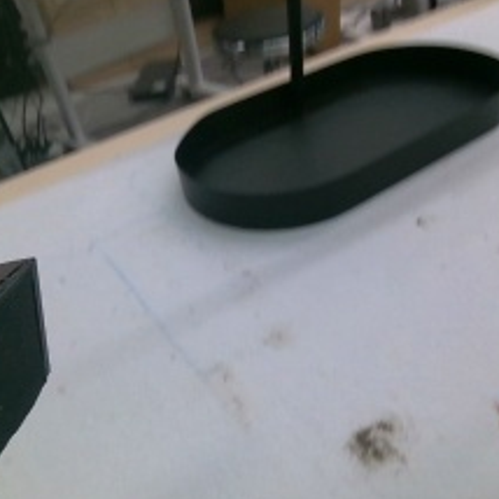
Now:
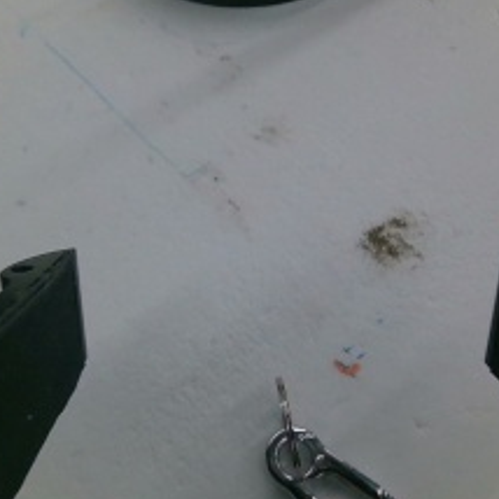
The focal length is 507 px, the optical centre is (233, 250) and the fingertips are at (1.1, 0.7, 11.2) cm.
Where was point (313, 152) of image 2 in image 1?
[313, 356]
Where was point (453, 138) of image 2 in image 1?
[440, 347]
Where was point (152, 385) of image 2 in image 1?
out of view
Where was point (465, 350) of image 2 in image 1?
out of view
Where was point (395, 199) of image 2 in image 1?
[384, 403]
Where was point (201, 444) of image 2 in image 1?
out of view
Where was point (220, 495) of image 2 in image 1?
out of view
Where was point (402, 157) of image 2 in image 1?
[392, 363]
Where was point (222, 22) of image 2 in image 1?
[248, 242]
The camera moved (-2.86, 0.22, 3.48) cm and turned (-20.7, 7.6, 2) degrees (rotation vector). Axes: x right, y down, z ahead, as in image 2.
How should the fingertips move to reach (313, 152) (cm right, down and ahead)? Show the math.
In image 1: (313, 356)
Lens distortion: small
Corrected for the turn = (313, 356) rotated by (20.7, -7.6, -2) degrees = (244, 169)
Disparity in x = 244 − 313 = -69 px
Pixels from centre = 244 − 233 = 11 px
Depth = (focal length × move right − pixels from centre × move ahead) / disparity = (507 × (-2.86) − 11 × 3.48) / (-69) = (-1450.02 − 38.28) / (-69) = -1488.3 / (-69) = 21.6 cm
Right of the camera = (x − centre x) × depth / focal length = (313 − 233) × 21.6 / 507 = 3.4 cm
Down from the camera = (y − centre y) × depth / focal length = (152 − 250) × 21.6 / 507 = -4.2 cm
Offset = (right, down, depth) − fingertips = (3.4, -4.2, 21.6) − (1.1, 0.7, 11.2) = (2.3, -4.9, 10.4) cm
Would the fingertips close on that exact spot? no
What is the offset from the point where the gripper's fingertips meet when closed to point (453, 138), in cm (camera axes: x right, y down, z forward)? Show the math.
In image 1: (440, 347)
Lens distortion: small
Corrected for the turn = (440, 347) rotated by (20.7, -7.6, -2) degrees = (364, 156)
Disparity in x = 364 − 453 = -89 px
Pixels from centre = 364 − 233 = 131 px
Depth = (focal length × move right − pixels from centre × move ahead) / disparity = (507 × (-2.86) − 131 × 3.48) / (-89) = (-1450.02 − 455.88) / (-89) = -1905.9 / (-89) = 21.4 cm
Right of the camera = (x − centre x) × depth / focal length = (453 − 233) × 21.4 / 507 = 9.3 cm
Down from the camera = (y − centre y) × depth / focal length = (138 − 250) × 21.4 / 507 = -4.7 cm
Offset = (right, down, depth) − fingertips = (9.3, -4.7, 21.4) − (1.1, 0.7, 11.2) = (8.2, -5.4, 10.2) cm
Would the fingertips close on that exact spot? no
